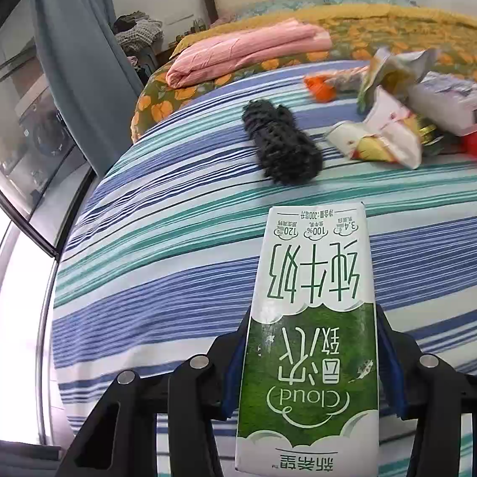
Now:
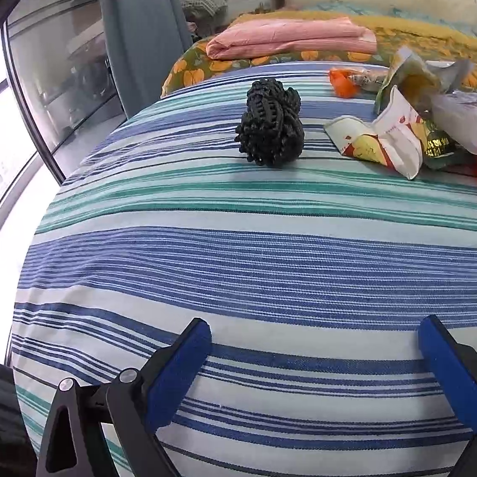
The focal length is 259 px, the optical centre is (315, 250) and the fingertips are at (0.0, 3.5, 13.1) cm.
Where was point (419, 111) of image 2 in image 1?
[406, 106]
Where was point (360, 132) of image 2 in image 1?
[360, 135]
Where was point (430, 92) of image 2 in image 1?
[406, 84]
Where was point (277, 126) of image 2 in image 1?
[297, 147]
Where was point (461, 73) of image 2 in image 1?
[428, 60]
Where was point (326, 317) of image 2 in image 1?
[393, 300]
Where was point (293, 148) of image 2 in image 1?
[315, 165]
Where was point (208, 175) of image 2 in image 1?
[235, 204]
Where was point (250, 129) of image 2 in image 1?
[274, 155]
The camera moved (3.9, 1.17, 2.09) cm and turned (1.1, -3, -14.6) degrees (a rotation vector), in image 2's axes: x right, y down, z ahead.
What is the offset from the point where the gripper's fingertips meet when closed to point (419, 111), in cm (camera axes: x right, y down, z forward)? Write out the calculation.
In image 1: (406, 106)
Lens distortion: too large to triangulate
Estimated depth ≈ 20.2 cm
Right of the camera ≈ 9.7 cm
Down from the camera ≈ -13.0 cm
Offset = (right, down, depth) - fingertips = (9.7, -13.0, 20.2) - (0.0, 3.5, 13.1) = (9.7, -16.5, 7.1) cm
Would the fingertips close on that exact spot? no
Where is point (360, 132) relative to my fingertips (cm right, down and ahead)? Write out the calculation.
In image 1: (360, 135)
Lens distortion: large, but it mostly cancels out here
With the camera's turn undone = (360, 135) rotated by (-1.1, 3, 14.6) degrees = (401, 156)
Disparity in x = 401 - 360 = 41 px
Pixels from centre = 401 - 315 = 86 px
Depth = (focal length * move right - pixels from centre * move ahead) / disparity = (259 * 3.9 - 86 * 2.09) / 41 = (1010.1 - 179.74) / 41 = 830.36 / 41 = 20.3 cm
Right of the camera ≈ 3.8 cm
Down from the camera ≈ -10.2 cm
Offset = (right, down, depth) - fingertips = (3.8, -10.2, 20.3) - (0.0, 3.5, 13.1) = (3.8, -13.7, 7.2) cm
Would the fingertips close on that exact spot? no
